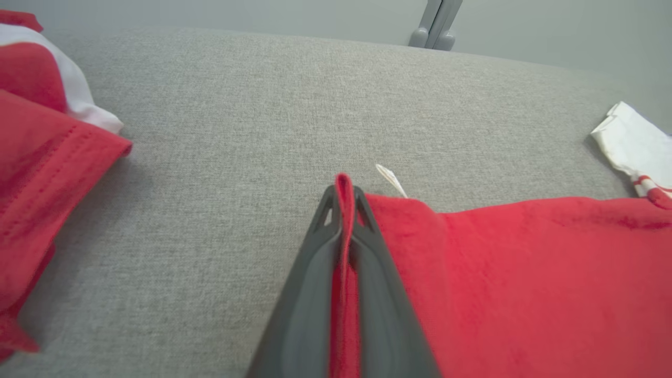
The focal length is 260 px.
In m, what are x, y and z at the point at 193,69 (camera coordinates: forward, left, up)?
(0.195, 0.109, 0.086)

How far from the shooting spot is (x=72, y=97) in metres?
0.116

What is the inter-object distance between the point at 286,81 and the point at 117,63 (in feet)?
0.433

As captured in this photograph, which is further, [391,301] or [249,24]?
[249,24]

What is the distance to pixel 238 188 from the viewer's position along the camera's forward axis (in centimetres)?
13.9

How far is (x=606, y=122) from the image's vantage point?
21.6cm

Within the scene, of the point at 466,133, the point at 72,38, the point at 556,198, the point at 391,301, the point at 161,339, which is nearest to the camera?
the point at 391,301

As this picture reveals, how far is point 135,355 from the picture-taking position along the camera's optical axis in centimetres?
9.5

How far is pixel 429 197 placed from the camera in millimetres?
151

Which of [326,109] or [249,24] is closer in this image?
[326,109]

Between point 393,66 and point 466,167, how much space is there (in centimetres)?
12.3

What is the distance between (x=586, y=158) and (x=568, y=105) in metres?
0.076

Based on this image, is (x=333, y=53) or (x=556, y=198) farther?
(x=333, y=53)

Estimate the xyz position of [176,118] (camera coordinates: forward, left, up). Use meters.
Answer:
(0.162, 0.102, 0.040)

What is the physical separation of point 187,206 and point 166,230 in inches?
0.59

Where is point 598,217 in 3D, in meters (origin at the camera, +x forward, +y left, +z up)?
(0.147, -0.158, -0.022)

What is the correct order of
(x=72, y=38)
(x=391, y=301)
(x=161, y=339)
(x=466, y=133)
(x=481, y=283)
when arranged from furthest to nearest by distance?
1. (x=72, y=38)
2. (x=466, y=133)
3. (x=481, y=283)
4. (x=161, y=339)
5. (x=391, y=301)

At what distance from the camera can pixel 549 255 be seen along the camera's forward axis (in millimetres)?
135

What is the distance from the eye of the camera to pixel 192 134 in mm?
156

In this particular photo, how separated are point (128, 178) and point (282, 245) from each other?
0.092 meters

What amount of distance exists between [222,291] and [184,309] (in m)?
0.016

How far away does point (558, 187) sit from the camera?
0.170 metres

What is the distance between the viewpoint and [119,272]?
0.359 feet
